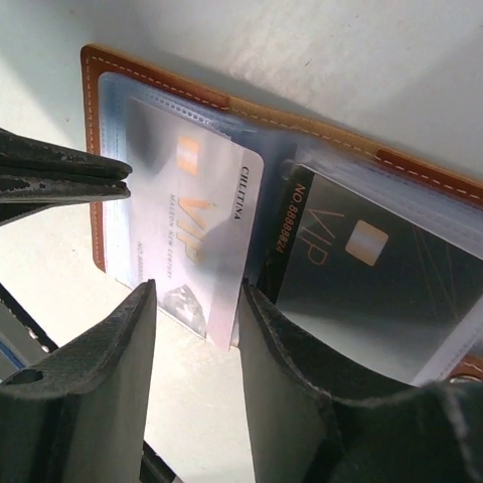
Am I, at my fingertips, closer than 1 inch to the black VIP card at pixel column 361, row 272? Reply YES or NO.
NO
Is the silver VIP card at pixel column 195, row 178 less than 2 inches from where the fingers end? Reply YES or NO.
YES
